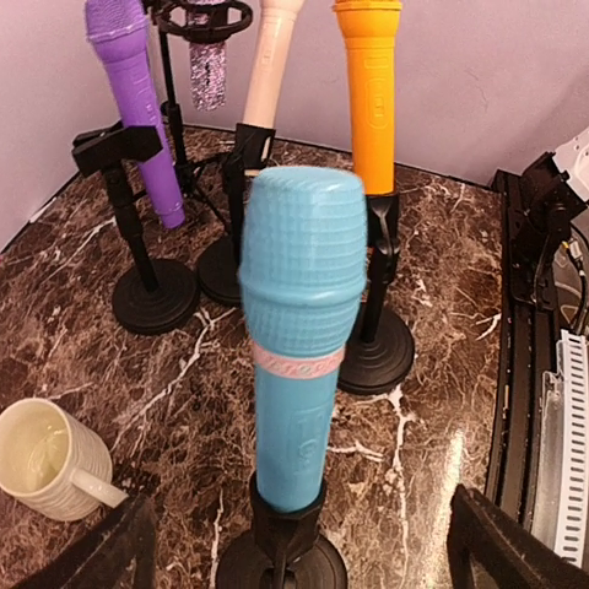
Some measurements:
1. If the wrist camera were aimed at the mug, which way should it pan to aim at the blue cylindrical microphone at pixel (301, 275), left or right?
right
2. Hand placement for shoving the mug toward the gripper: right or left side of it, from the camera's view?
left
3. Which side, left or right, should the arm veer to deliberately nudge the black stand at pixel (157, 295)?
left
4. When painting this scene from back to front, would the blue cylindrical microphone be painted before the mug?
no
